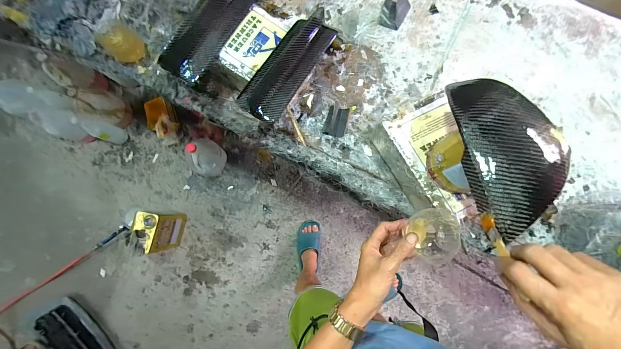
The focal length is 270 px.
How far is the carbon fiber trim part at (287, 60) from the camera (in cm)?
55.5
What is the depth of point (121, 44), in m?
0.640
